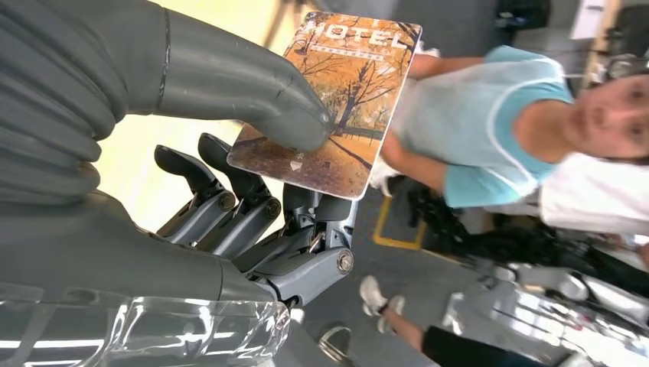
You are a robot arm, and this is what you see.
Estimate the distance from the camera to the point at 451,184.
That's 925 mm.
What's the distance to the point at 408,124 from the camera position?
The depth is 1017 mm.
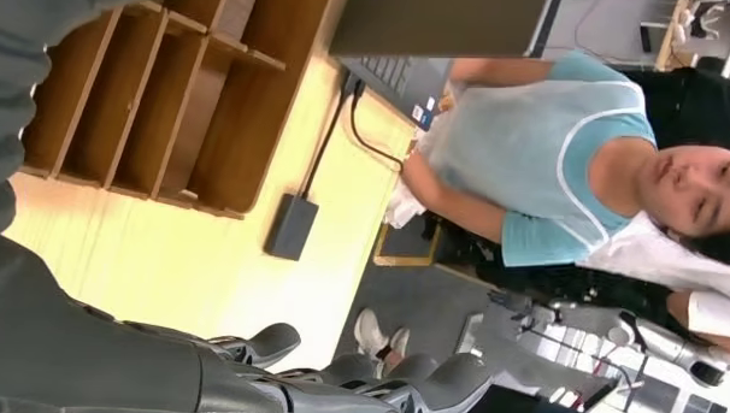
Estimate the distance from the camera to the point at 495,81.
That's 1163 mm.
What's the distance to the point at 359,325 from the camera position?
The depth is 2441 mm.
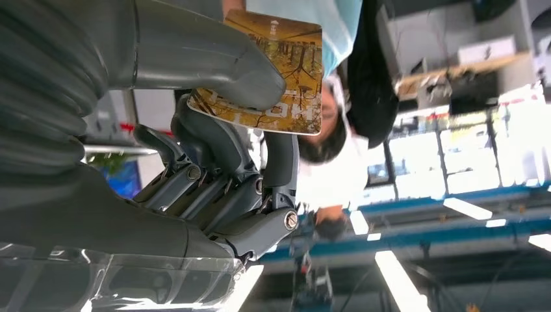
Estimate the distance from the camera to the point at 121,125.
That's 1388 mm.
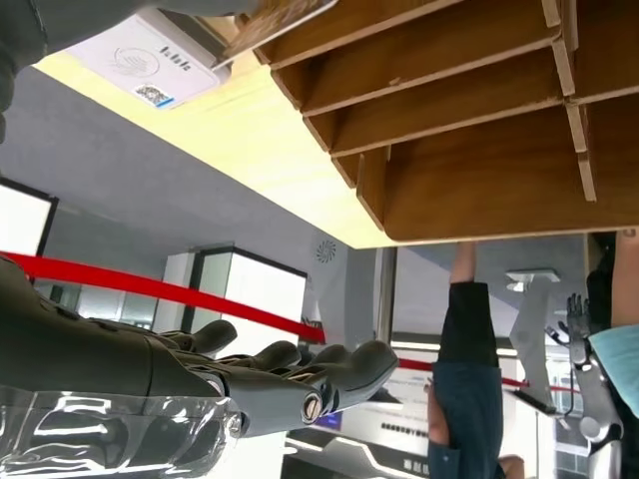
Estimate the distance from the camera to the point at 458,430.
That's 1959 mm.
